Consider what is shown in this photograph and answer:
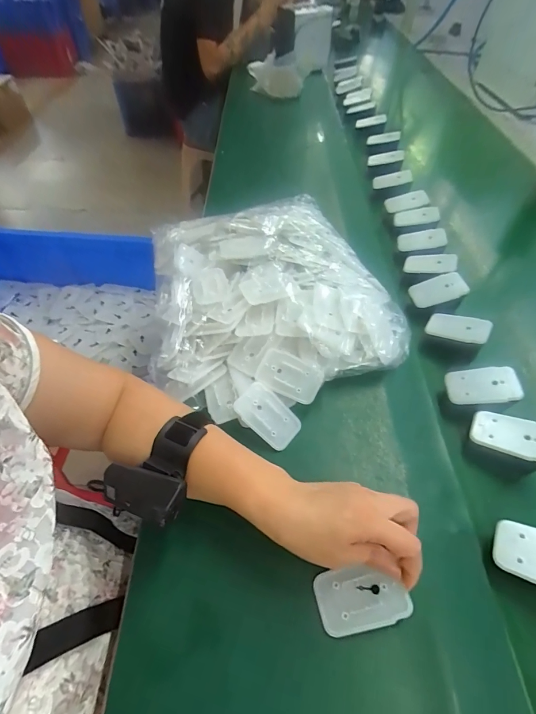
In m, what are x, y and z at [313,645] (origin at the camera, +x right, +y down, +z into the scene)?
(0.035, 0.221, 0.276)

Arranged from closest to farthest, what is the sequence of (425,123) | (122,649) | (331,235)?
(122,649) → (331,235) → (425,123)

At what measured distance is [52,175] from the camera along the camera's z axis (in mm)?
1951

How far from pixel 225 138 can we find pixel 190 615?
1177mm

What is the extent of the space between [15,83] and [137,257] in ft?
6.443

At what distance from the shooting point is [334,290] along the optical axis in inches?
16.21

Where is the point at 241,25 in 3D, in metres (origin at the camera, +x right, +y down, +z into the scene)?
(-0.077, -0.955, 1.037)

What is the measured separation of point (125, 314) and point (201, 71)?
77.4 cm

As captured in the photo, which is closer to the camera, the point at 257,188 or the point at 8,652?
the point at 8,652

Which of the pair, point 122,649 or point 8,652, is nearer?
point 8,652

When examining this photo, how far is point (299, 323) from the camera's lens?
0.394 metres

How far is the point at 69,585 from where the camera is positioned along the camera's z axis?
12.17 inches

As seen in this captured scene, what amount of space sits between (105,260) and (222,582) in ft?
2.244

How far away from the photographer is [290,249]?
18.87 inches

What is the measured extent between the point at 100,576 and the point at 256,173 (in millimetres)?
1063

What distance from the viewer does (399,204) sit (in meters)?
0.602

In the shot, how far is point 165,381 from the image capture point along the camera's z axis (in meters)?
0.404

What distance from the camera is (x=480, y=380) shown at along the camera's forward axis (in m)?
0.384

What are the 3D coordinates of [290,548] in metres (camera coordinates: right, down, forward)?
(0.017, 0.145, 0.273)

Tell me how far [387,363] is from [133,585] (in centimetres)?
32.4

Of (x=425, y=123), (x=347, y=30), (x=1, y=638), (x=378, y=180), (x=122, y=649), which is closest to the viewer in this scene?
(x=1, y=638)

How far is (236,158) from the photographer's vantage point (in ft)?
3.639

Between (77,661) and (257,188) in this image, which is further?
(257,188)
